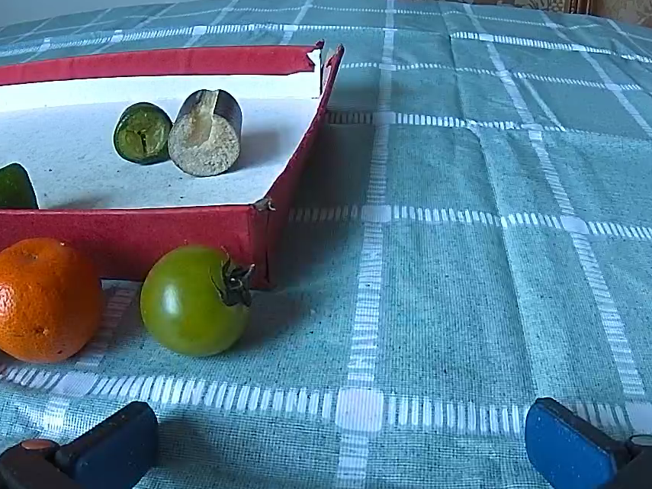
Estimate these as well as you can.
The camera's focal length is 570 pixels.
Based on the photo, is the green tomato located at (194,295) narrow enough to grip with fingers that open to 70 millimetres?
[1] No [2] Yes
2
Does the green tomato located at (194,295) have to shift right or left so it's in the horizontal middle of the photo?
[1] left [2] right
2
